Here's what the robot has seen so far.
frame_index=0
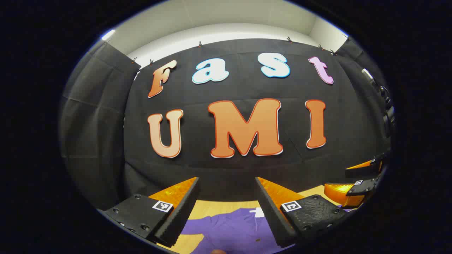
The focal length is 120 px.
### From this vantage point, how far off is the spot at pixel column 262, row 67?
0.609 m

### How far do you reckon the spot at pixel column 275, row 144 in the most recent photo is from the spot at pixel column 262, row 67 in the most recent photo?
0.554 m

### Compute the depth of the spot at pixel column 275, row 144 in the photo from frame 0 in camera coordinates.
0.566 m

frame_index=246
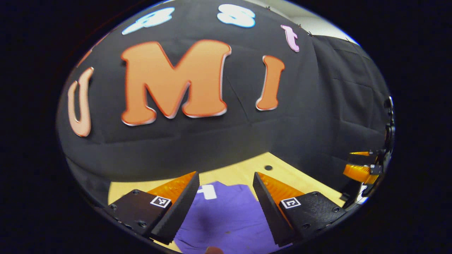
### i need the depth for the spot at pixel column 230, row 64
0.377 m

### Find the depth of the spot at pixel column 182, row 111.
0.397 m

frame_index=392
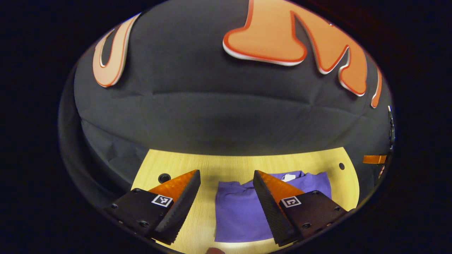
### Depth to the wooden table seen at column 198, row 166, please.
0.399 m

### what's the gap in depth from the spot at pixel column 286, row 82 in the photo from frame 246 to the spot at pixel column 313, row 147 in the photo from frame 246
0.202 m

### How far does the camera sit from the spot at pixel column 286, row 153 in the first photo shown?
0.569 m

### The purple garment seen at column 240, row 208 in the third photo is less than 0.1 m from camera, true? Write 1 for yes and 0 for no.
0

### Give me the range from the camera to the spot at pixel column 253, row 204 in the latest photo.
0.276 m

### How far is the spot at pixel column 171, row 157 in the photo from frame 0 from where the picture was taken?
0.675 m

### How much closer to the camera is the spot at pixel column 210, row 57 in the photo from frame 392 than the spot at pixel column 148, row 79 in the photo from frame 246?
0.151 m

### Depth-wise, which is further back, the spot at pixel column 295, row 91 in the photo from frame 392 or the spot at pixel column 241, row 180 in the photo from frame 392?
the spot at pixel column 241, row 180 in the photo from frame 392

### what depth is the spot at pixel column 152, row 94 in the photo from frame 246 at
0.319 m

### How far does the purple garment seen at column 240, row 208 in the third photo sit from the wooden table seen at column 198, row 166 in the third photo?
0.234 m

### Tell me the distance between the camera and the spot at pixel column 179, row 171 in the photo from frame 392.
0.377 m

